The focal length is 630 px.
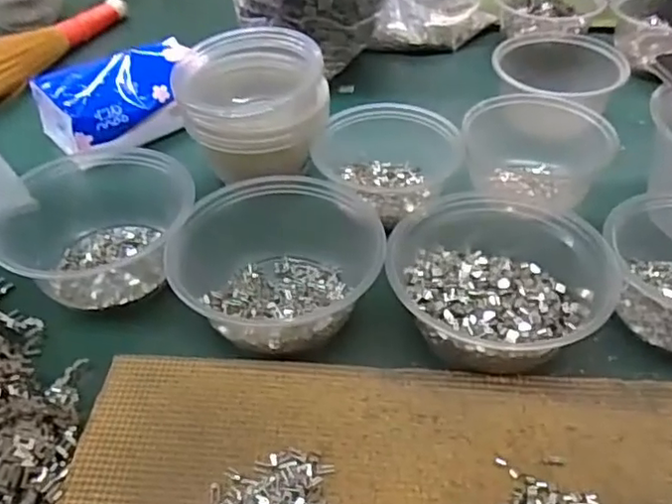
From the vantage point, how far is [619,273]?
37.0 centimetres

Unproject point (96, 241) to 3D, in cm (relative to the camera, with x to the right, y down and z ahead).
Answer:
(-18.2, -0.8, 47.8)

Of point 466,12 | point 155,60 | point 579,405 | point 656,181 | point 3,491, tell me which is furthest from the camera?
point 466,12

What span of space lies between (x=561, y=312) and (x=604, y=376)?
0.154ft

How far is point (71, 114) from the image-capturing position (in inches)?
20.51

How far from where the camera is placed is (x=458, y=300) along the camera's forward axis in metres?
0.39

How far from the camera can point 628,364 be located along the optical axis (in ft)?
1.30

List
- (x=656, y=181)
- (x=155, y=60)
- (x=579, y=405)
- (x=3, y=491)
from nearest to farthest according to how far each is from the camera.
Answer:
1. (x=3, y=491)
2. (x=579, y=405)
3. (x=656, y=181)
4. (x=155, y=60)

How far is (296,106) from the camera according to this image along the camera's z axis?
0.49m

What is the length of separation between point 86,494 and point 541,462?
9.64 inches

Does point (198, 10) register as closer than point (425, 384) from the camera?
No

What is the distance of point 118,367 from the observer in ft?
1.27

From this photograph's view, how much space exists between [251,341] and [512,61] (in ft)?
1.50

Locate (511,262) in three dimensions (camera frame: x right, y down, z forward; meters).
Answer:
(0.122, 0.007, 0.436)

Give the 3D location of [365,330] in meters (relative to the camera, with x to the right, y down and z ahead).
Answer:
(0.021, 0.056, 0.443)

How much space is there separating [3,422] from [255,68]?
0.32 meters

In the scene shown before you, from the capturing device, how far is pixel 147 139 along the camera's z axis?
0.56 metres

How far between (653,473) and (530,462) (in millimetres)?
63

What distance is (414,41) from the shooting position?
688 millimetres

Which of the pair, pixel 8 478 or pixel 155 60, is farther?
pixel 155 60

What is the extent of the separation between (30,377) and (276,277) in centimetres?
17.1

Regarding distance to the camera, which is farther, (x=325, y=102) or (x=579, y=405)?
(x=325, y=102)

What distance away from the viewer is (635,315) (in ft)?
1.33
